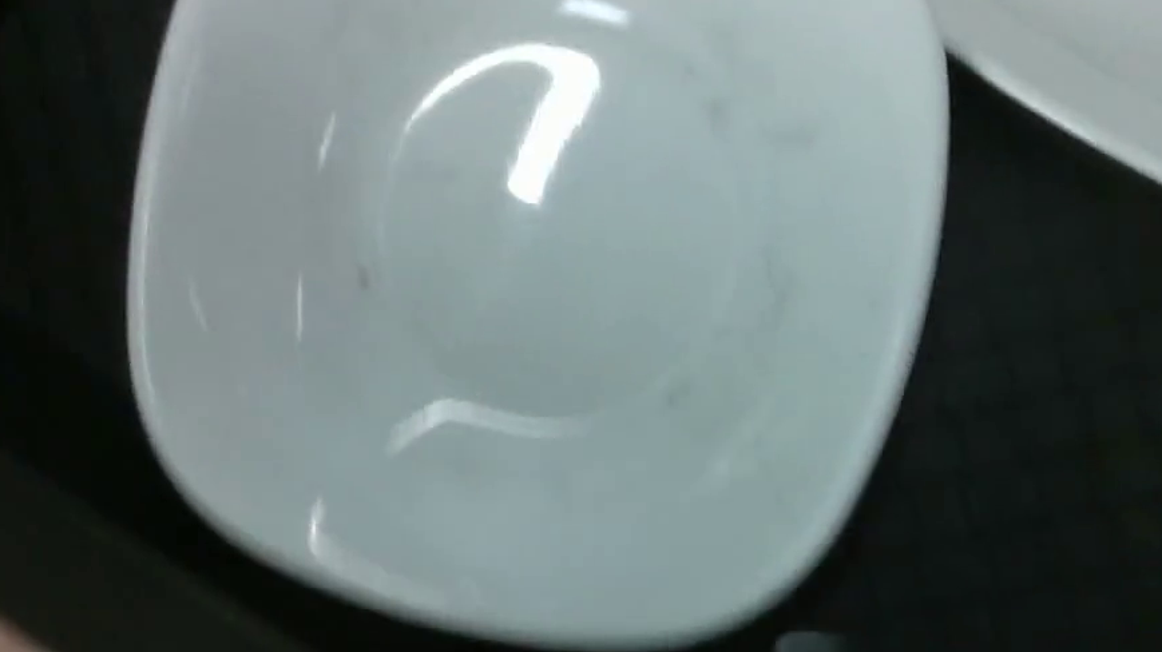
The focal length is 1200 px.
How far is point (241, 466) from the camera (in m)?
0.196
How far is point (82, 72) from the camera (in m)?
0.225
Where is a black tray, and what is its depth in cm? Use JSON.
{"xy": [1129, 460], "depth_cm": 20.6}
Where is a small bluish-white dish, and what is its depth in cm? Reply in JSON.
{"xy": [540, 286], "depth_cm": 21.5}
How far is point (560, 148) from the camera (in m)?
0.214
